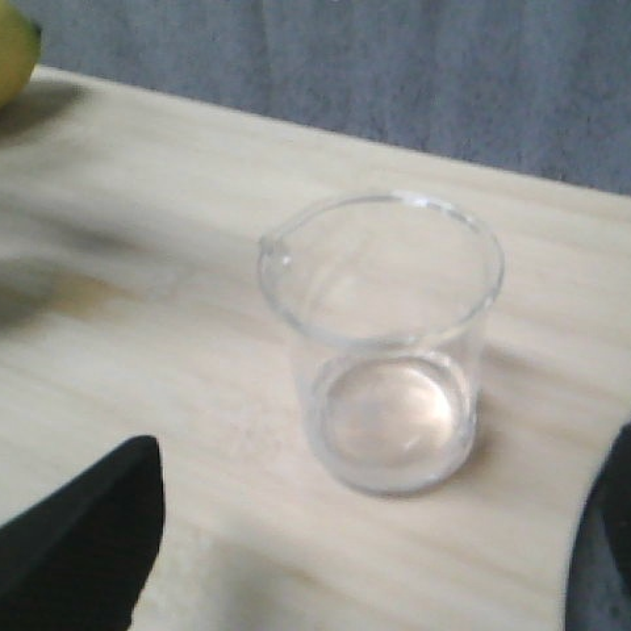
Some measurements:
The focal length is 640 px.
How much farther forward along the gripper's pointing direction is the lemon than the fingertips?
187 mm.
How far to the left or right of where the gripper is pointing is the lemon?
156 mm to the left.
